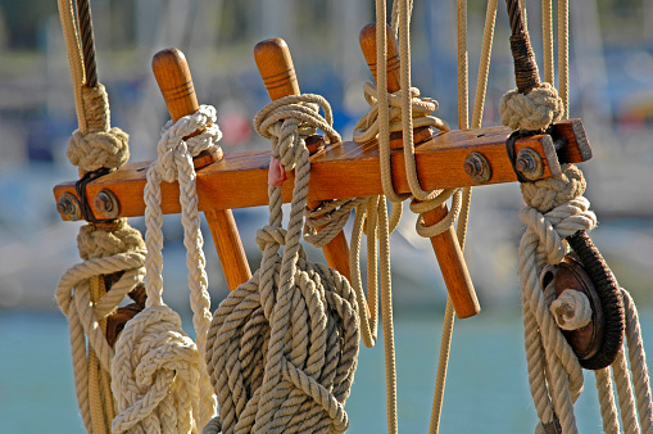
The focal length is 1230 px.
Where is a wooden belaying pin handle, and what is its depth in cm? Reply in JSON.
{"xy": [432, 216], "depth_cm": 151.5}
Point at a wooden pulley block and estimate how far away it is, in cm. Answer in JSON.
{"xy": [603, 313], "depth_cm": 130.5}
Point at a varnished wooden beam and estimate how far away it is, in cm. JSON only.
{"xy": [343, 170], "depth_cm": 144.9}
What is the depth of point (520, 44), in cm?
134.6
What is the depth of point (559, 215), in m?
1.312
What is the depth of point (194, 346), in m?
1.474
